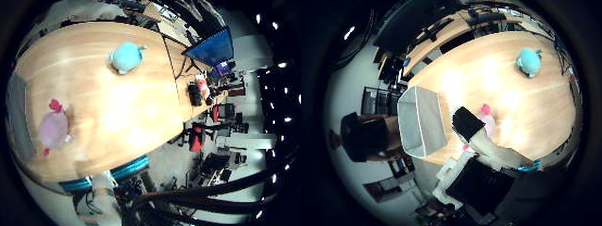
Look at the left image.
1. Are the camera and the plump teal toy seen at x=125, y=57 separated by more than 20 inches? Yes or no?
No
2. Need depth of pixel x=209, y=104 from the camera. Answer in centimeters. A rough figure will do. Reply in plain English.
The depth of pixel x=209, y=104 is 85 centimeters.
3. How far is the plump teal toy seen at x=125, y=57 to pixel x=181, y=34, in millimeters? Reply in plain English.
The actual distance between the plump teal toy seen at x=125, y=57 and pixel x=181, y=34 is close to 986 millimeters.
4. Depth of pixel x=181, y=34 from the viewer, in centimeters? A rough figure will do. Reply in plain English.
Pixel x=181, y=34 is at a depth of 68 centimeters.
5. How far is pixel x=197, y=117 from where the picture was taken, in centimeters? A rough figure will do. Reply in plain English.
The distance between the lens and pixel x=197, y=117 is 210 centimeters.
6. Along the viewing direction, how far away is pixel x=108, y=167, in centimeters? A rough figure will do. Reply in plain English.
The camera is separated from pixel x=108, y=167 by 29 centimeters.
